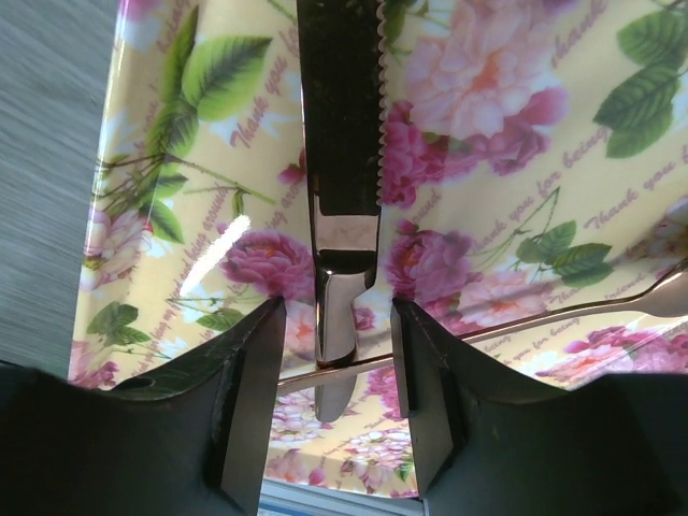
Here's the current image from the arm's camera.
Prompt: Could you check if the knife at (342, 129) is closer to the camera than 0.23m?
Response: Yes

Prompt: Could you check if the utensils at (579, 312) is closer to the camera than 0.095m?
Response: No

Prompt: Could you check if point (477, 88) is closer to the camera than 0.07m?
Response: No

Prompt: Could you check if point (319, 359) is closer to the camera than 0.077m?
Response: No

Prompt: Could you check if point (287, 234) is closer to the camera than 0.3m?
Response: Yes

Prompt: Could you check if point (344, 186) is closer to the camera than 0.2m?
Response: Yes

